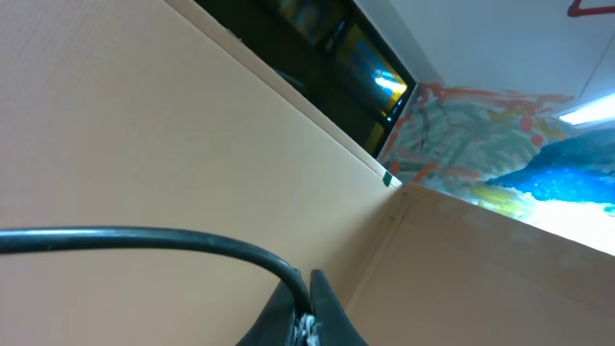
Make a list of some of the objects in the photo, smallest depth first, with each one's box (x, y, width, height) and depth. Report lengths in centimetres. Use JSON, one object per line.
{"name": "beige partition panel", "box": [0, 0, 395, 346], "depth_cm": 50.7}
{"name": "beige partition panel", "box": [348, 185, 267, 161], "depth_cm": 90.0}
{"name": "colorful painting", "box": [487, 129, 128, 75], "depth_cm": 191.0}
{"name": "black framed window", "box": [197, 0, 218, 157], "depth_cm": 244.9}
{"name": "colorful painting", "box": [379, 84, 195, 135], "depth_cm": 255.0}
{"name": "fluorescent ceiling light", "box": [375, 77, 32, 16], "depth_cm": 288.1}

